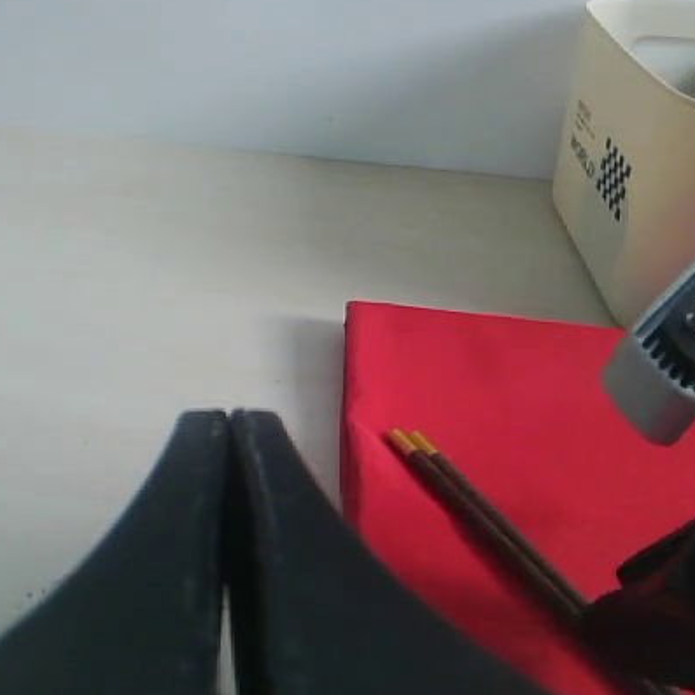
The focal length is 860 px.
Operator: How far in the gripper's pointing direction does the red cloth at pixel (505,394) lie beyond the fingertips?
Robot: The forward offset of the red cloth at pixel (505,394) from the gripper's fingertips along the approach axis is 10.8 inches.
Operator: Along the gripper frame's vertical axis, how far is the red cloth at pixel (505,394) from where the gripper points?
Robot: The TCP, moving up or down in the tool frame to center on the red cloth at pixel (505,394), needs to go 5.9 inches down.
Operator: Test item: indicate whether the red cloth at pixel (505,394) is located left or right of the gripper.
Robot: With respect to the fingers, the red cloth at pixel (505,394) is located on the right.
